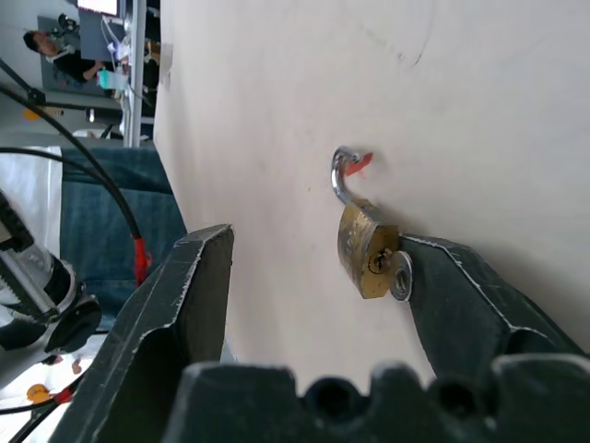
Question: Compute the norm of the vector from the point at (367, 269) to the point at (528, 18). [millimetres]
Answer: 69 millimetres

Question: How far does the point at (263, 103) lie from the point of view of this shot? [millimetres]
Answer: 205 millimetres

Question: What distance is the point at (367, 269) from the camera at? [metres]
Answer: 0.10 metres

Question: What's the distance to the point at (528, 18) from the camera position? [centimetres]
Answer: 8 centimetres

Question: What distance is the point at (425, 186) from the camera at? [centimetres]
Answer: 10 centimetres

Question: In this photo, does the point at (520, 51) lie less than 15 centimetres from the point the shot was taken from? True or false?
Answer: true

